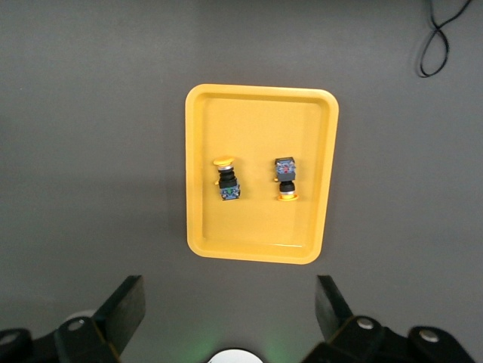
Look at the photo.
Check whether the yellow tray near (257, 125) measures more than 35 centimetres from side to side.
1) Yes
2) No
2
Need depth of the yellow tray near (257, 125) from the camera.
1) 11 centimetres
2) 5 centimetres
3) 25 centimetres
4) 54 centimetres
4
